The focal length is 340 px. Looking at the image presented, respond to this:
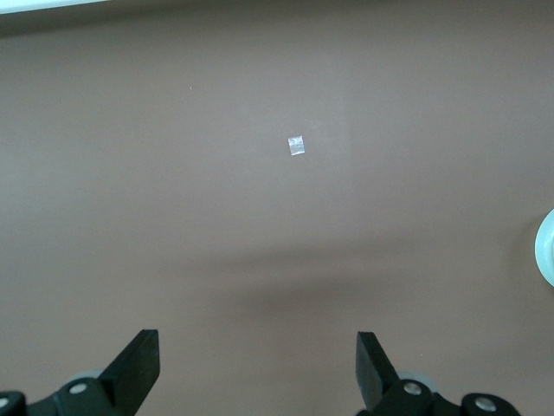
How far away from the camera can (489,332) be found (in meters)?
0.598

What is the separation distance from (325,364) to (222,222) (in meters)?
0.323

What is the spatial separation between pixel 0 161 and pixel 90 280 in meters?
0.274

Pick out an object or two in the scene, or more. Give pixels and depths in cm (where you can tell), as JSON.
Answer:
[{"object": "green plate", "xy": [547, 246]}, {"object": "small pale scrap", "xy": [296, 146], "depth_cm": 58.6}]

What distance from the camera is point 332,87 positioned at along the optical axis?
57.4 centimetres

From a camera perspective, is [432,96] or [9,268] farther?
[9,268]

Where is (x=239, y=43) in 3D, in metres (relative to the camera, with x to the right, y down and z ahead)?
(-0.070, -0.289, 0.575)

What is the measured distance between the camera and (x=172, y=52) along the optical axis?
0.583 meters

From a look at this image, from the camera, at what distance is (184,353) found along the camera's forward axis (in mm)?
631

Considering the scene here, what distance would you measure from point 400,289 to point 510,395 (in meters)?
0.282

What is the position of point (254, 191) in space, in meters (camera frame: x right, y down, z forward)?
(-0.045, -0.037, 0.597)

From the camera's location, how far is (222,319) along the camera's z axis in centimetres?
62.1

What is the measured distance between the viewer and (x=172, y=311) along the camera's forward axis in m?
0.625

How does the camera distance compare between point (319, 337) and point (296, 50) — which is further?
point (319, 337)

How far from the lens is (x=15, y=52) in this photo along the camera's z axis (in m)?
0.596

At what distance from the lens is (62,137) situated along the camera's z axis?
0.606m

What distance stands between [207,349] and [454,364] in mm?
457
